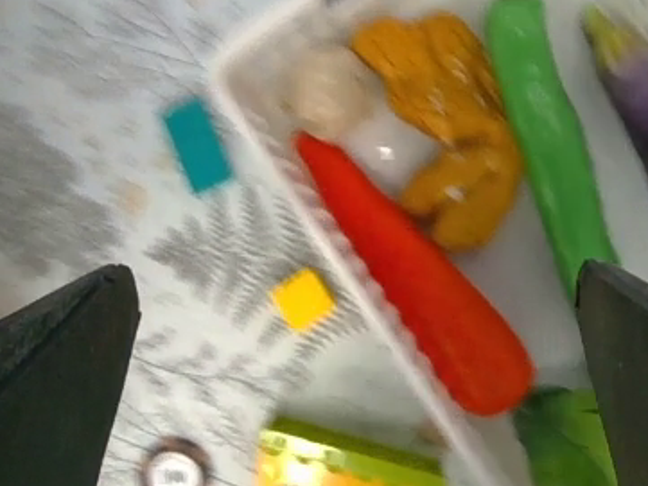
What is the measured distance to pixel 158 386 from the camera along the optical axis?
438 mm

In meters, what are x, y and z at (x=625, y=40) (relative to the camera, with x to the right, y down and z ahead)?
(0.159, -0.107, 0.393)

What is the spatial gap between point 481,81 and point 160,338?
223 mm

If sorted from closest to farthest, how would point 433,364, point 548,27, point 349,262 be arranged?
1. point 349,262
2. point 433,364
3. point 548,27

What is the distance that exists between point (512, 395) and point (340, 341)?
9.8cm

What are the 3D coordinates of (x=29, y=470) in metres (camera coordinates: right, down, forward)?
(-0.038, 0.030, 0.106)

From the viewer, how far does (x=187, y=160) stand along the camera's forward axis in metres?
0.426

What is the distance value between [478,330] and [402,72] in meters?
0.137

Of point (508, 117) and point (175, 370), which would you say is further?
point (175, 370)

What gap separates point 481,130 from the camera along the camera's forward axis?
15.74 inches

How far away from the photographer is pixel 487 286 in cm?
42.0

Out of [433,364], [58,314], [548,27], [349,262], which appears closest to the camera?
[58,314]

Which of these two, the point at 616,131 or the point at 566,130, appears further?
the point at 616,131

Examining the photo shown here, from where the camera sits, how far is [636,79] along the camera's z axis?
384 millimetres

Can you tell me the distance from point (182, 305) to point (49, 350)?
32.9 centimetres

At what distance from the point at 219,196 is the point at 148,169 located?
44mm

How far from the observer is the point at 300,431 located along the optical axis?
0.419 m

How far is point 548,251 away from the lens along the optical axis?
0.417 metres

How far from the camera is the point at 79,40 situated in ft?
1.443

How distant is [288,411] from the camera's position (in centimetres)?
43.2

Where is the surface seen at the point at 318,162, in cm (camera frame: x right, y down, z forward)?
(-0.3, -4.3, 40.7)

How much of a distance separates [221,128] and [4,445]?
0.345 meters

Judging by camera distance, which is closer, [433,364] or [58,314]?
[58,314]
